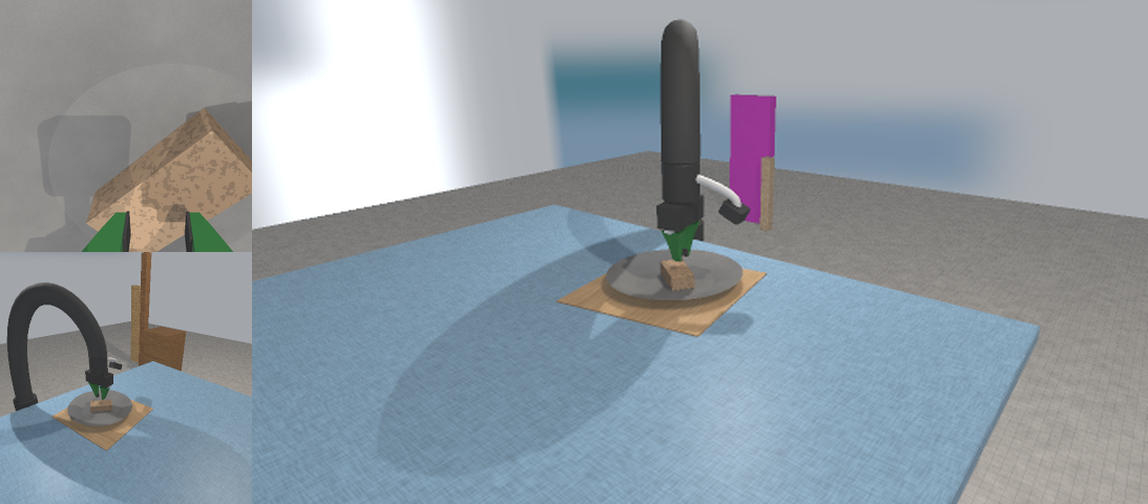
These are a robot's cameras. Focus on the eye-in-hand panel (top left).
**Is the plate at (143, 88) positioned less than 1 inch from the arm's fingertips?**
No.

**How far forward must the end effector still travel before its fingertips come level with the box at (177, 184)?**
0.016 metres.

